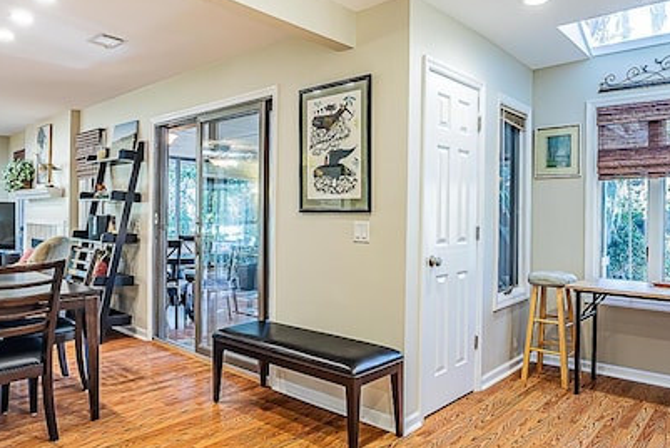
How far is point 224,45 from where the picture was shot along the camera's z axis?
12.4 ft

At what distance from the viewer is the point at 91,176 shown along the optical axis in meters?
5.79

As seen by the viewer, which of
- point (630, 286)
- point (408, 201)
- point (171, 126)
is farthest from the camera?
point (171, 126)

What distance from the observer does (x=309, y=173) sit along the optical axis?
3409mm

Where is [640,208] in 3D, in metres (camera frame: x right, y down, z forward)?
(2.33, -0.12, 3.84)

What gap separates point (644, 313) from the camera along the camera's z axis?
3.72m

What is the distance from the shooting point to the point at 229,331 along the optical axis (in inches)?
130

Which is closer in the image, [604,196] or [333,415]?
[333,415]

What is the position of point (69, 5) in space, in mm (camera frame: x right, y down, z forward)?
(-1568, -1294, 3100)

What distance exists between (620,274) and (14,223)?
293 inches

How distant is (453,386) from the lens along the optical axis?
3.35 meters

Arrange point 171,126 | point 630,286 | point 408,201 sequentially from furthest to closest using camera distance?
point 171,126 > point 630,286 > point 408,201

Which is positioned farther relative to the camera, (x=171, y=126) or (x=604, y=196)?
(x=171, y=126)

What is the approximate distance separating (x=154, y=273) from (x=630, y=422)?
4.09 m

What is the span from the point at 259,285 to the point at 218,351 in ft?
2.22

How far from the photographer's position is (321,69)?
10.9 feet

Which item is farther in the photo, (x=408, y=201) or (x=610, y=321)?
(x=610, y=321)

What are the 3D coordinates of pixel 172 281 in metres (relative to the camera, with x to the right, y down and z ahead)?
(-1.57, 0.56, 5.12)

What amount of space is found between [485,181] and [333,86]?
50.5 inches

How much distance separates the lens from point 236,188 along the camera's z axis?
417 centimetres

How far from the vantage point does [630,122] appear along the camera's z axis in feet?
12.4

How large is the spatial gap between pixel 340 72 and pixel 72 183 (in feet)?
14.4

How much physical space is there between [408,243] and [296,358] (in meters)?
0.89
